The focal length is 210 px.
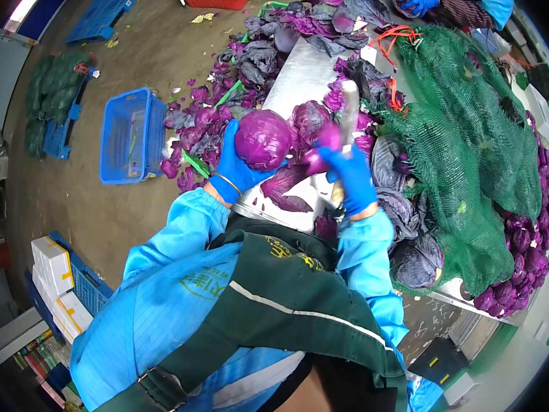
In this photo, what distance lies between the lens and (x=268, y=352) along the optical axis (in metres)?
0.14

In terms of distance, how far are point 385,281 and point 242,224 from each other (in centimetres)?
31.6

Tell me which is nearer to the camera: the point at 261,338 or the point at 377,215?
the point at 261,338

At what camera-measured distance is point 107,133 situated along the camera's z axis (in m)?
1.00

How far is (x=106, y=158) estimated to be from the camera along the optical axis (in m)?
1.05

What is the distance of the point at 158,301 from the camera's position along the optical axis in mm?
142

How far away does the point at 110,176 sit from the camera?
1109 mm

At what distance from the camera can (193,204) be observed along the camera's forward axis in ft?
1.08

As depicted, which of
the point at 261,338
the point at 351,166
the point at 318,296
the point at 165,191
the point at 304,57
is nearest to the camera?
the point at 261,338

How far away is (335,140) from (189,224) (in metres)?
0.28

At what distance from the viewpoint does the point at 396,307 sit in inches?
11.24

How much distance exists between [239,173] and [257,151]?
5.7 centimetres

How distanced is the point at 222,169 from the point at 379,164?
374mm

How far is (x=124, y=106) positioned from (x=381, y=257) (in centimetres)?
163.7

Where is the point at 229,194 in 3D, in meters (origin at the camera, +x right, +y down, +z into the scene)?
(-0.081, -0.021, 0.369)

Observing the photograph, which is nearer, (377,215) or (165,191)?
(377,215)

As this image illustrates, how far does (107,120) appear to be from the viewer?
3.141ft

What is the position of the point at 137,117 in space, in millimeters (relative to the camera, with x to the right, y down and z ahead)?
(-1011, -662, 1220)

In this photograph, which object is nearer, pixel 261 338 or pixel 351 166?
pixel 261 338

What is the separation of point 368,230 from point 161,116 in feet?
4.54

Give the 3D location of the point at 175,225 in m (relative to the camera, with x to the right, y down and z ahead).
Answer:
(-0.175, 0.035, 0.345)

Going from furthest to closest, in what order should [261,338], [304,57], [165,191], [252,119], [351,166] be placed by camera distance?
[165,191]
[304,57]
[252,119]
[351,166]
[261,338]

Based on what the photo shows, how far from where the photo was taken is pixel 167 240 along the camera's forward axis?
328mm
